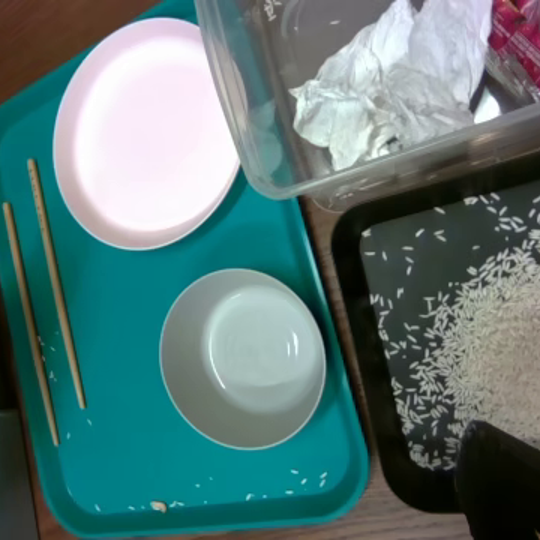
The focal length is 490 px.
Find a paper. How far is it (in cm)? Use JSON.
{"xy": [387, 95], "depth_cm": 27.3}
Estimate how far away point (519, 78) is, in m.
0.257
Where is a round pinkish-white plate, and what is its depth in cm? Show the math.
Pixel: (144, 150)
Opposite edges: (107, 37), (170, 244)
Size in the image = √((170 - 107)² + (244 - 37)²) = 216 px
Actual size ≈ 18.5 cm
Depth = focal length × actual size / size in the image = 490 × 18.5 / 216 = 42.0 cm
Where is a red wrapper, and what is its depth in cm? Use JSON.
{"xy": [518, 39], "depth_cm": 26.1}
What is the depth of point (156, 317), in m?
0.403
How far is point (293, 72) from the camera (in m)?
0.349
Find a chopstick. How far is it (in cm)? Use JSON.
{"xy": [8, 209], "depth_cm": 47.9}
